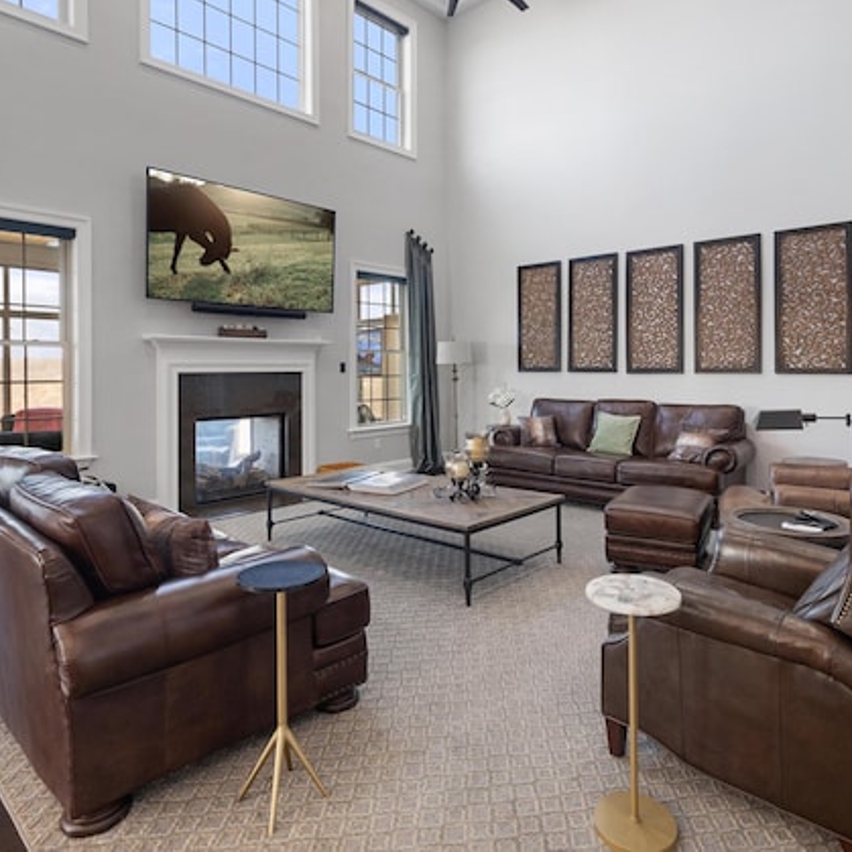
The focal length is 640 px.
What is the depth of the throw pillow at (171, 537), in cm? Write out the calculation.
Edges: (129, 494), (168, 579)
Physical span ~ 29.1 cm
Apparent span = sqrt((168 - 129)**2 + (579 - 494)**2) = 94 px
Depth = focal length * physical span / apparent span = 640 * 29.1 / 94 = 198.1 cm
